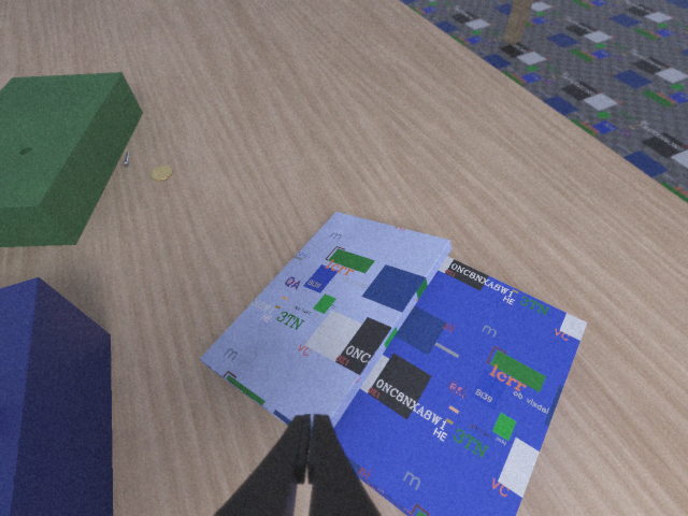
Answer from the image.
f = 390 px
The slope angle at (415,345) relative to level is 0 degrees.
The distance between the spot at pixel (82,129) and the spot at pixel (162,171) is 0.07 metres.
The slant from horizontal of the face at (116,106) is 90 degrees.
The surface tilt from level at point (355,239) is 16 degrees.
